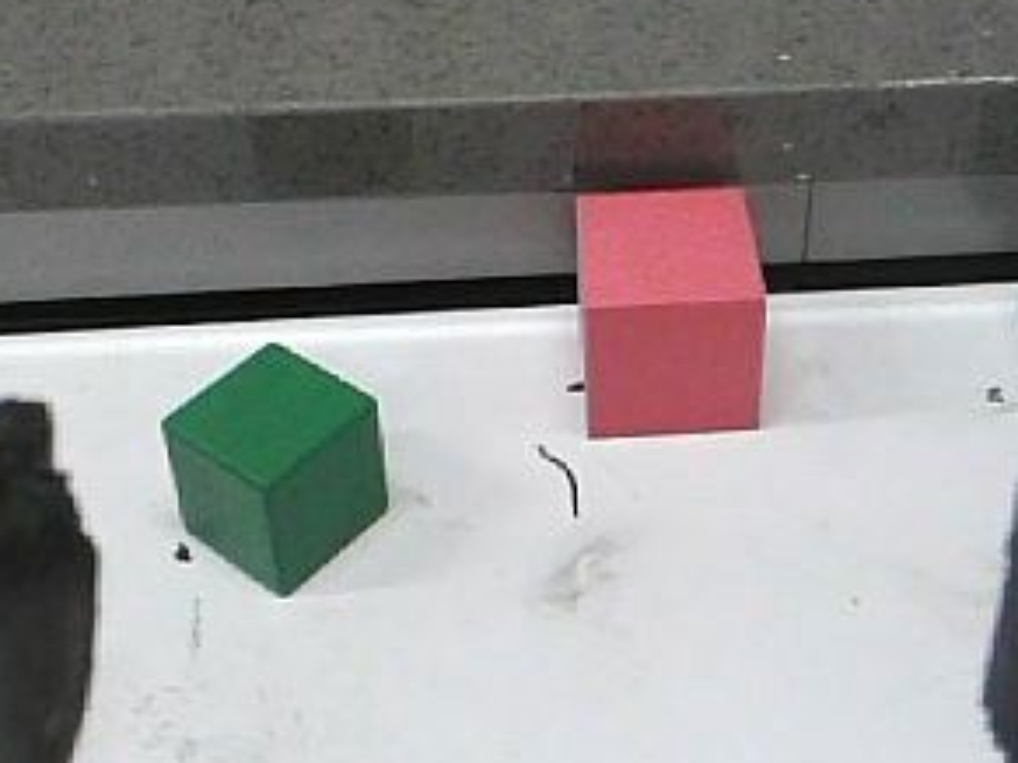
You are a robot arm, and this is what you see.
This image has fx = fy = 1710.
[request] Any idea how wide the pink cube at (666, 260) is?
[reply] Approx. 2.3 inches.
[request] Measure longest side of the pink cube at (666, 260).
[reply] Approx. 3.2 inches.
